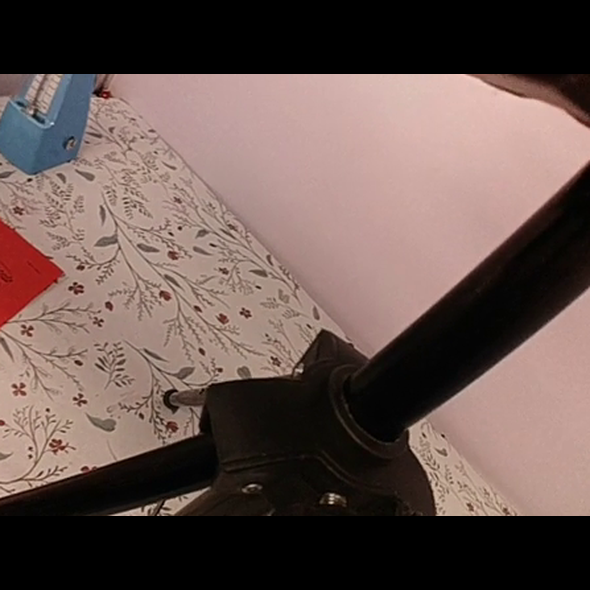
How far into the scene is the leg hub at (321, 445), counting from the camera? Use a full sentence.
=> Measured from the camera, the leg hub at (321, 445) is 9.0cm away.
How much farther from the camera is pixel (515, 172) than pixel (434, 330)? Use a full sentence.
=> Pixel (515, 172) is more remote from the camera than pixel (434, 330) by 41.5cm.
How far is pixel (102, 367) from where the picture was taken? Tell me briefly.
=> The z-distance from the camera to pixel (102, 367) is 38.7cm.
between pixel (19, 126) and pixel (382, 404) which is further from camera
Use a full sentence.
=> Of pixel (19, 126) and pixel (382, 404), the camera is farther from pixel (19, 126).
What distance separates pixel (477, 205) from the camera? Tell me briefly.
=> Along the camera's viewing axis, pixel (477, 205) is 53.5cm out.
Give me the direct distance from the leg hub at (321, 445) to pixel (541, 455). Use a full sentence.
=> In the real scene, the leg hub at (321, 445) and pixel (541, 455) are separated by 63.8cm, point to point.
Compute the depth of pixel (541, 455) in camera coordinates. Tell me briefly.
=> Pixel (541, 455) lies at roughly 57.2cm from the camera.
